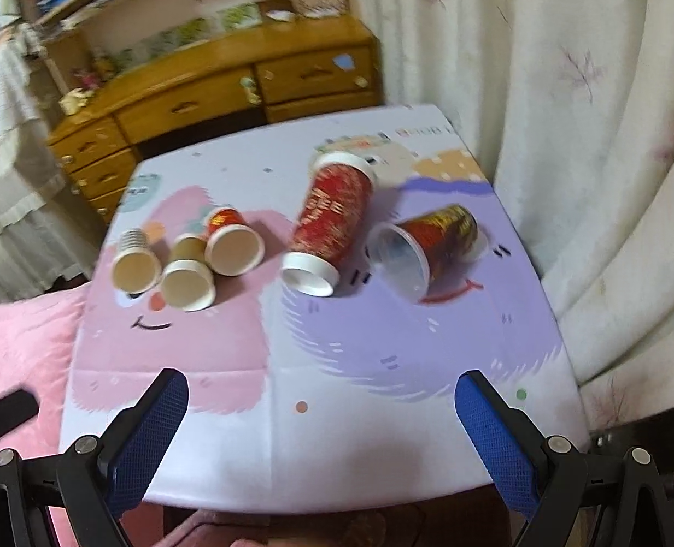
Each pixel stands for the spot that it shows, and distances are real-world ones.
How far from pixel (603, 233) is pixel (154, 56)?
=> 177.3 cm
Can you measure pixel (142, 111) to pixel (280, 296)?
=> 95.4 cm
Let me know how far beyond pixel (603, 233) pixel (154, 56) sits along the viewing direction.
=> 93.3 cm
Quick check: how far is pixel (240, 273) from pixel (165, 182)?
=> 33.7 cm
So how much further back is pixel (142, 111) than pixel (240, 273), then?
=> 45.3 cm
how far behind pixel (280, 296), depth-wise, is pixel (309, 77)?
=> 49.9 cm
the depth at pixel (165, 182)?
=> 61.1 cm
